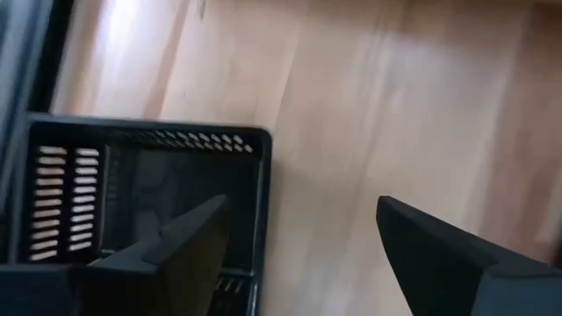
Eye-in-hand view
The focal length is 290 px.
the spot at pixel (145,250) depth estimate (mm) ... 63
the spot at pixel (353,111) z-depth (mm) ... 194
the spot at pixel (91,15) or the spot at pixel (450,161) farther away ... spot at pixel (91,15)
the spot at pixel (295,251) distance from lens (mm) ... 202
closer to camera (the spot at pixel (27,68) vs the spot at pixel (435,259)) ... spot at pixel (435,259)
